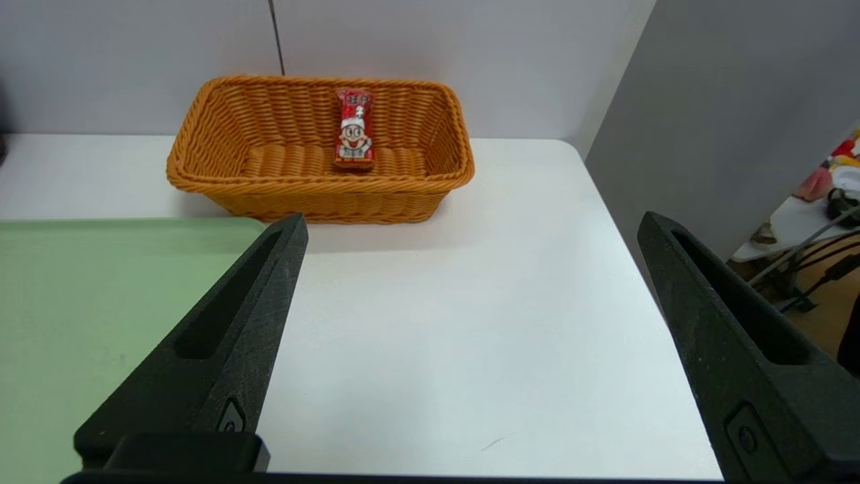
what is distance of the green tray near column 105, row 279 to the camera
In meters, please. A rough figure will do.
0.41 meters.
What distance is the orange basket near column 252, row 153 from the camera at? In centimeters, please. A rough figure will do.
54 centimeters.
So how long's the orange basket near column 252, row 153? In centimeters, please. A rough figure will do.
29 centimeters.
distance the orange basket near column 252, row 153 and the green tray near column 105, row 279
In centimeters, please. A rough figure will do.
21 centimeters.
